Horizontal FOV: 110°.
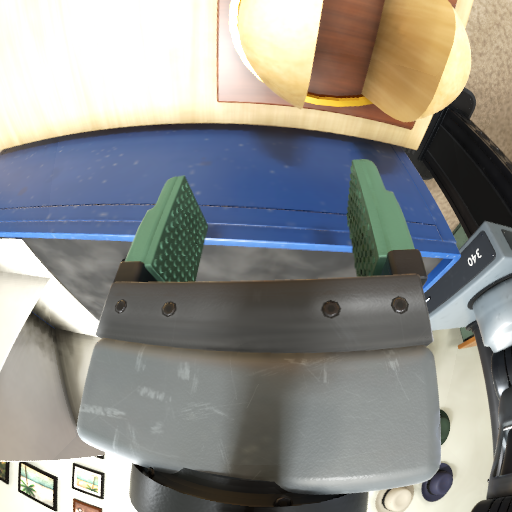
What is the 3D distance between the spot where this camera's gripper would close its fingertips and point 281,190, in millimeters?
119

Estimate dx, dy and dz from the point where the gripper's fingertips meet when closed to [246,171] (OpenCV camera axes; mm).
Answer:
(-17, -54, 128)

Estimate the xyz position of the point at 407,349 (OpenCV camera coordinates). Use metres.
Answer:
(0.035, 0.022, 0.052)

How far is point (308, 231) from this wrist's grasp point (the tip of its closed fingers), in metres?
0.094

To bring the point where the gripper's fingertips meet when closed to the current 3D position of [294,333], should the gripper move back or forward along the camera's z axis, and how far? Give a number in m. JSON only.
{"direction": "back", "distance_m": 0.067}

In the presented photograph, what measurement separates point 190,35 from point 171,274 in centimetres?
25.3

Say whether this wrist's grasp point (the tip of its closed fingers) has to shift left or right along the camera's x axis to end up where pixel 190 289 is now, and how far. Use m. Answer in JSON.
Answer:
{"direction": "left", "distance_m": 0.026}

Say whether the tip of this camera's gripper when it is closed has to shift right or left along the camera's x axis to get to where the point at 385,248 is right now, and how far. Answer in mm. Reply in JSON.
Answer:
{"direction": "right", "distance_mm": 33}

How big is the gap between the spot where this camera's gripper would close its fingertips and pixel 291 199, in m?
0.112

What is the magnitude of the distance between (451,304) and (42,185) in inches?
26.58

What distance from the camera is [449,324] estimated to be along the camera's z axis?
19.89 inches

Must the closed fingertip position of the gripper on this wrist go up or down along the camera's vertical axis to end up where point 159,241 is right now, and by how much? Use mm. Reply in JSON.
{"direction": "down", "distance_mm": 24}

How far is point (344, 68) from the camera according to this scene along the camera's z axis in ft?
0.713

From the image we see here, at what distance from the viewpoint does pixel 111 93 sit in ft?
0.803

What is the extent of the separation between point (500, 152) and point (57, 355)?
1308 millimetres

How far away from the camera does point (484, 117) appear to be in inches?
34.09

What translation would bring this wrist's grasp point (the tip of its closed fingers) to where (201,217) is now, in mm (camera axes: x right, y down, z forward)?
(-36, 9, 11)

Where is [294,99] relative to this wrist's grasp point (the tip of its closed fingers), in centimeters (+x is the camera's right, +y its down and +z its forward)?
(1.9, -7.8, 3.3)

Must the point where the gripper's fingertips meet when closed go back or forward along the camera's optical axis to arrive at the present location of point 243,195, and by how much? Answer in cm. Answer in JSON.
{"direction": "forward", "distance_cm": 10.6}

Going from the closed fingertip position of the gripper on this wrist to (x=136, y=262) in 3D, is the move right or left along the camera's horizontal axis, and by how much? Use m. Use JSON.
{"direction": "left", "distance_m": 0.051}
